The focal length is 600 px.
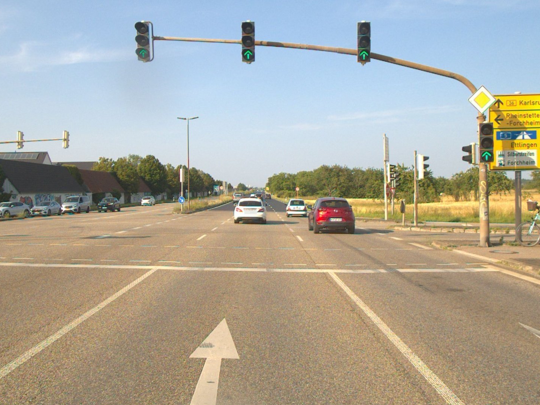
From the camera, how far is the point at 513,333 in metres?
7.34

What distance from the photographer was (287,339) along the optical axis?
683 cm

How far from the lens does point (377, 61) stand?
1832 cm

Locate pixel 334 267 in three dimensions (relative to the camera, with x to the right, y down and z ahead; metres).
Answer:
(1.50, 1.45, 14.22)

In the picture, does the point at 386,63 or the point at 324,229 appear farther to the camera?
the point at 324,229

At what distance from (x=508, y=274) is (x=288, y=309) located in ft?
20.4

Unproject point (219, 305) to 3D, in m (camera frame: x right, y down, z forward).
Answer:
(-0.75, 1.45, 8.89)

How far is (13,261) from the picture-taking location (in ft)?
46.3

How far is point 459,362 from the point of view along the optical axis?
19.8ft

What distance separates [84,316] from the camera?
780 cm

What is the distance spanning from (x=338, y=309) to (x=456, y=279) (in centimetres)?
429

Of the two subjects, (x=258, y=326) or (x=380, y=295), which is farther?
(x=380, y=295)

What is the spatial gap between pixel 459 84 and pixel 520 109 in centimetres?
227

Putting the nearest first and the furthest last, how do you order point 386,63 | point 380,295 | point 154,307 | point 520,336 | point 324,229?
point 520,336
point 154,307
point 380,295
point 386,63
point 324,229

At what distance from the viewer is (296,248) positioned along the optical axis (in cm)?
1955

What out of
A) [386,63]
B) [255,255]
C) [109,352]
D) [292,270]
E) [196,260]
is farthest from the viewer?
[386,63]

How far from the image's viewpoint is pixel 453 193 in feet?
249

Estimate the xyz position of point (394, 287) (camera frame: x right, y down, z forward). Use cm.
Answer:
(222, 144, 1089)

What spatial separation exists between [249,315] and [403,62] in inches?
481

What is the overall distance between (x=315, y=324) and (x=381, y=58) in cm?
1241

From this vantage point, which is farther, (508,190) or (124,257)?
(508,190)

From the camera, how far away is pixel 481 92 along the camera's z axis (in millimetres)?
18069

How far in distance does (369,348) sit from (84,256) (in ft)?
36.0
